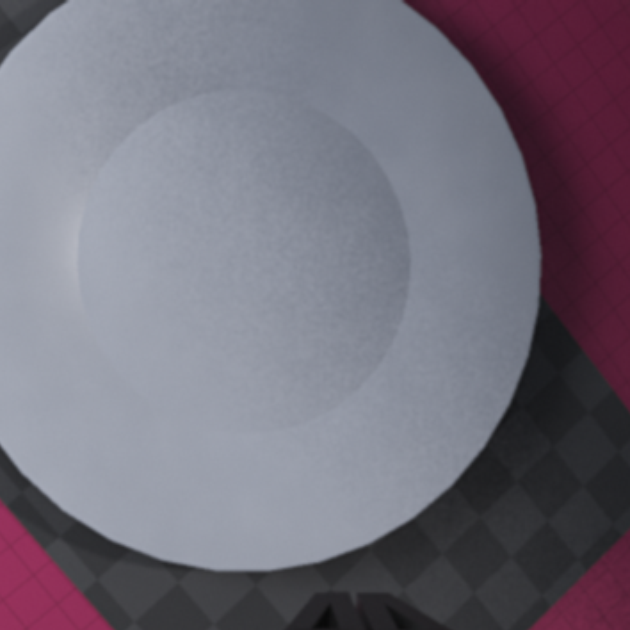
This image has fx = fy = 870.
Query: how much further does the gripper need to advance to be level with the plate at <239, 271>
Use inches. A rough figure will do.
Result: 10 in
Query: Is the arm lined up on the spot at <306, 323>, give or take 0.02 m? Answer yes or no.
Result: no
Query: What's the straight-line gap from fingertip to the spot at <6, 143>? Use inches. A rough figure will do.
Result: 11 in
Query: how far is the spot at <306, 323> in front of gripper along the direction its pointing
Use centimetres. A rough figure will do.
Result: 27 cm
